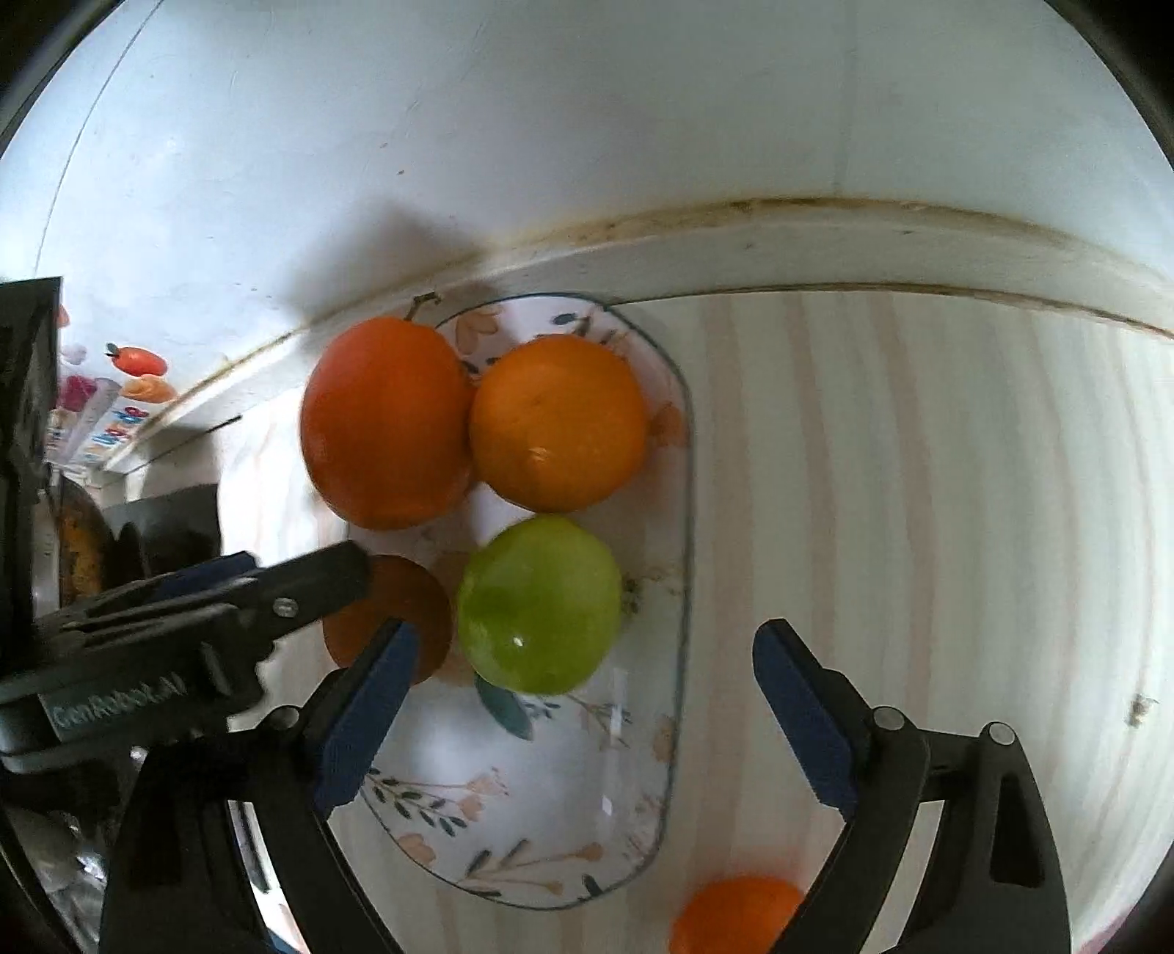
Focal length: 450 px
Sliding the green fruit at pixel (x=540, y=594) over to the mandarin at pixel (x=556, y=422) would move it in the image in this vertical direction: up.
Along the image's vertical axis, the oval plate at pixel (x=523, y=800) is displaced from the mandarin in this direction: down.
